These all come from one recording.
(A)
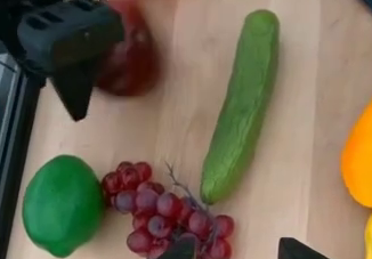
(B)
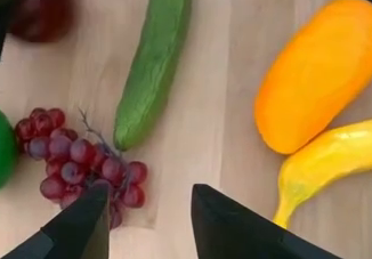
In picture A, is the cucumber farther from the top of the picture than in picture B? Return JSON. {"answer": "yes"}
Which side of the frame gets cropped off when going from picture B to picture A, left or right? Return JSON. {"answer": "right"}
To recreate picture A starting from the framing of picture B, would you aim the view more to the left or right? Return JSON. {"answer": "left"}
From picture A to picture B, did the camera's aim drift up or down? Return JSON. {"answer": "down"}
